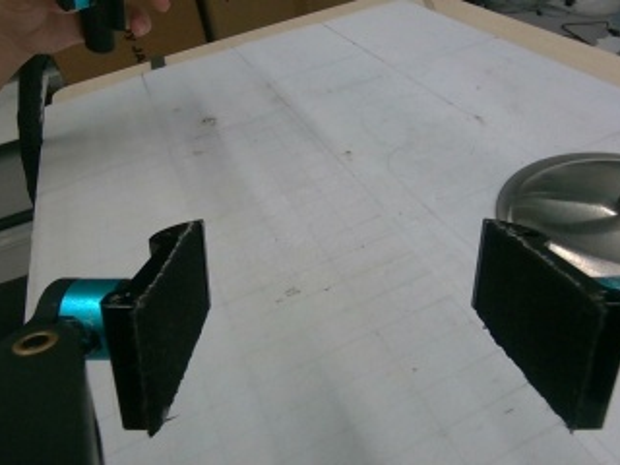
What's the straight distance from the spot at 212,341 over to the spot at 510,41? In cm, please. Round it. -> Around 45 centimetres
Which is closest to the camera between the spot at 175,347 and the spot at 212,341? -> The spot at 175,347
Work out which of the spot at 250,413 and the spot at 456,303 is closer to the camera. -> The spot at 250,413
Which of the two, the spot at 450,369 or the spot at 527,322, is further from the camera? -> The spot at 450,369
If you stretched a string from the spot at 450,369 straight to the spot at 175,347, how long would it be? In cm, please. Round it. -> Around 16 centimetres
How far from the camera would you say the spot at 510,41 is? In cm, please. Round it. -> Around 47 centimetres
